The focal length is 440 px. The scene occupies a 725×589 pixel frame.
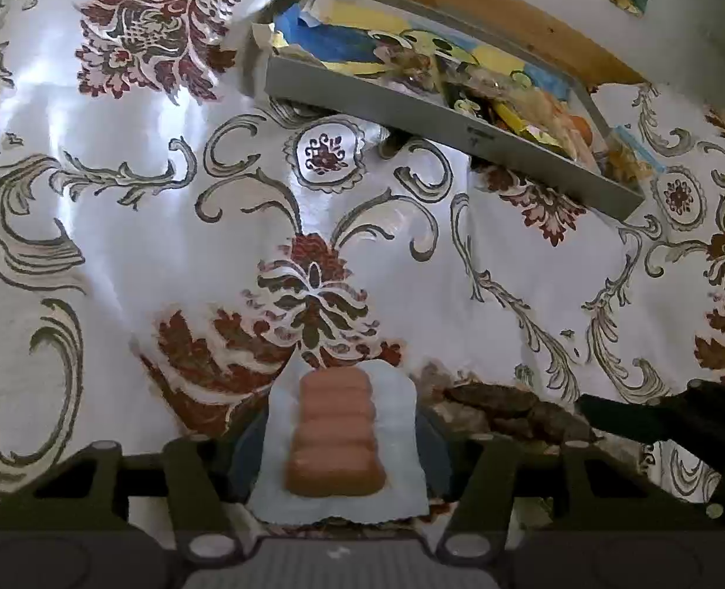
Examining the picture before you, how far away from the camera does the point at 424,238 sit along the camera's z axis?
0.29 metres

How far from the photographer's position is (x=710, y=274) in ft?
0.96

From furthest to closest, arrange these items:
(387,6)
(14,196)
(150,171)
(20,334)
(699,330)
(387,6)
(699,330)
(150,171)
(14,196)
(20,334)

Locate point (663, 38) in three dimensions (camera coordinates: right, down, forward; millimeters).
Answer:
(507, -433, 501)

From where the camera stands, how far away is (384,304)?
260mm

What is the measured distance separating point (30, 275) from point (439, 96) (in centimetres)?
33.3

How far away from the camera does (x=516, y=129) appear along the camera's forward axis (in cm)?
33.8

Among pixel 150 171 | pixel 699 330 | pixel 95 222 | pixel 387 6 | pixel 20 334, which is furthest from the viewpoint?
pixel 387 6

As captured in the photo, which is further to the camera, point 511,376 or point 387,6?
point 387,6

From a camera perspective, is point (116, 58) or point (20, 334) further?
point (116, 58)

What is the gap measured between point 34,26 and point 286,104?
20.6 centimetres

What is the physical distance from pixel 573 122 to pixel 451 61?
5.81 inches

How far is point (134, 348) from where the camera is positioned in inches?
5.82

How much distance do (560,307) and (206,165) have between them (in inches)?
10.91

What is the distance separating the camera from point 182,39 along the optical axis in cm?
27.1

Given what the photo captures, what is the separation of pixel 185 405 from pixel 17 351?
71mm

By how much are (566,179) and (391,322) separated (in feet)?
0.72

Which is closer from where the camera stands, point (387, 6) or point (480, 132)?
point (480, 132)

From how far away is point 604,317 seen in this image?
1.036 feet

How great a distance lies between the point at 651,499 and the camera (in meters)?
0.06

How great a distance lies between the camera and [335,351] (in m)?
0.23

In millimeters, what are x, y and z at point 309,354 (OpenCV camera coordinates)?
(-27, 30, 220)

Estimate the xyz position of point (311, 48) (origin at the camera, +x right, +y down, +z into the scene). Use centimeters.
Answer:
(-4.4, -22.5, 35.0)
